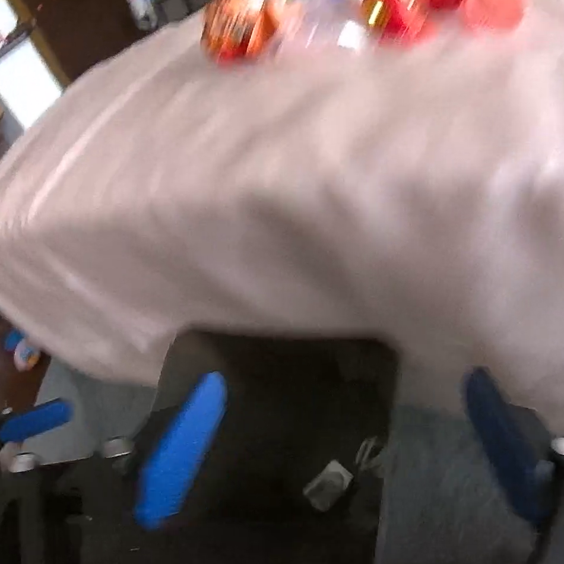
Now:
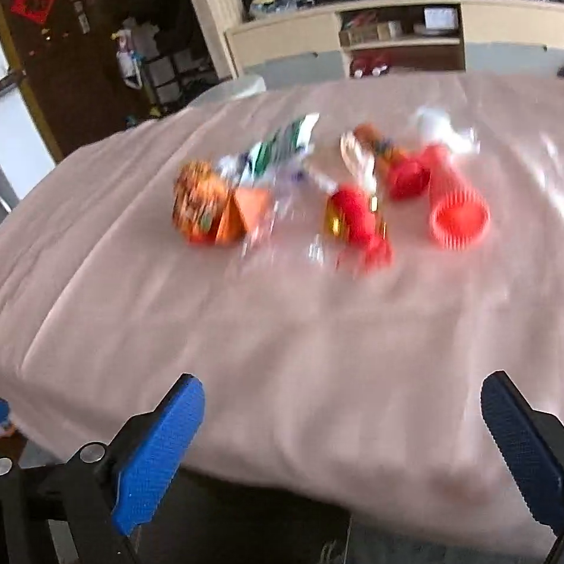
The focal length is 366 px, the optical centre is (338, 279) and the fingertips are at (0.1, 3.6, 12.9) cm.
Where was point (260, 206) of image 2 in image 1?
[293, 11]
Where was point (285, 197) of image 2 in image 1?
[316, 16]
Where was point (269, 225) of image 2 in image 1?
[302, 30]
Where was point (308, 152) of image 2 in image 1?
out of view
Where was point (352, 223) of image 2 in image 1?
[391, 7]
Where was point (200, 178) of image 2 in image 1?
[230, 0]
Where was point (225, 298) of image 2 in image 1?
[258, 83]
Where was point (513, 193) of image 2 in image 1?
[548, 13]
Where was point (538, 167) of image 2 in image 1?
out of view
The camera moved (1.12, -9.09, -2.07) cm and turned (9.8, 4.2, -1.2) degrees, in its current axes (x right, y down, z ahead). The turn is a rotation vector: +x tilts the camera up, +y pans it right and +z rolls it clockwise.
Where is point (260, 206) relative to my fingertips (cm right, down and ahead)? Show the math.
Match in image 1: (293, 11)
Lens distortion: too large to triangulate
Estimated depth ≈ 24.0 cm
Right of the camera ≈ -5.3 cm
Down from the camera ≈ -4.9 cm
Offset = (right, down, depth) − fingertips = (-5.3, -4.9, 24.0) − (0.1, 3.6, 12.9) = (-5.4, -8.5, 11.1) cm
Between the fingers? no
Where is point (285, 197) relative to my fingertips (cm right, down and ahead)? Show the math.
Match in image 1: (316, 16)
Lens distortion: too large to triangulate
Estimated depth ≈ 24.6 cm
Right of the camera ≈ -3.7 cm
Down from the camera ≈ -5.6 cm
Offset = (right, down, depth) − fingertips = (-3.7, -5.6, 24.6) − (0.1, 3.6, 12.9) = (-3.8, -9.2, 11.7) cm
Between the fingers? no
